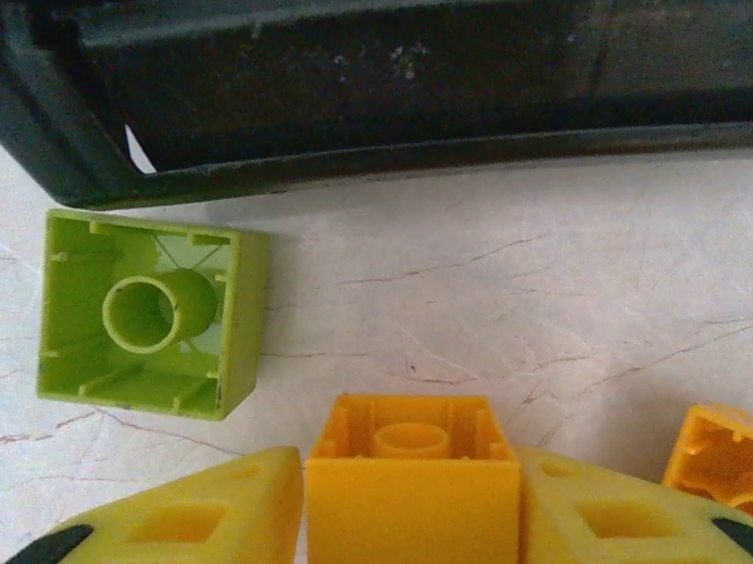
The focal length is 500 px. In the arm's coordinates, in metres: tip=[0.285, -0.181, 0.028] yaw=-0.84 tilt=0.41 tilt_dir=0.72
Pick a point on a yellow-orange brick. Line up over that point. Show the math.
Yellow-orange brick: pixel (414, 524)
Where the gripper would land: (399, 472)
Offset right in the image ≈ 0.001 m
Offset up in the image ≈ 0.001 m
Image right, in the arm's axes = (cos(yaw), sin(yaw)) = (cos(-0.84), sin(-0.84)) = (0.667, -0.745)
Image up, in the arm's axes = (-sin(yaw), cos(yaw)) = (0.745, 0.667)
Move = offset right · image right + offset up · image up = 0.001 · (0.667, -0.745) + 0.001 · (0.745, 0.667) = (0.001, 0.000) m
Goal = tip + move = (0.285, -0.181) + (0.001, 0.000) = (0.286, -0.181) m
Length of the move = √(0.001² + 0.000²) = 0.001 m
Lined up to begin with (within 0.02 m)? 0.001 < 0.02, so yes
